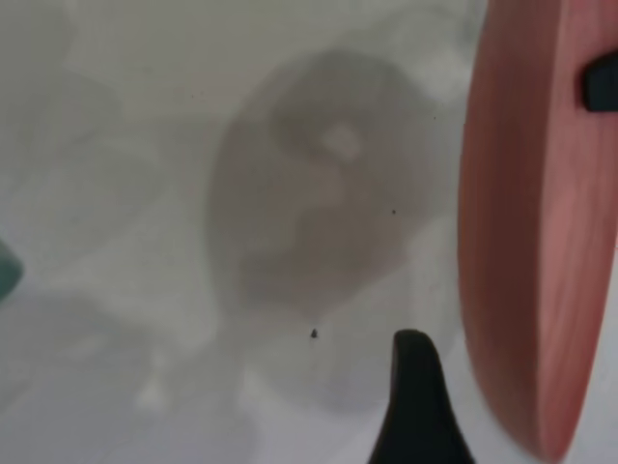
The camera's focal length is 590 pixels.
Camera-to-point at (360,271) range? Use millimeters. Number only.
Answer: 347
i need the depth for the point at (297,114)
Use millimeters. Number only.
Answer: 342
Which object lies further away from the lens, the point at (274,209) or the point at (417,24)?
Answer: point at (417,24)
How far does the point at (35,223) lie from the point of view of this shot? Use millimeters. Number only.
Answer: 267
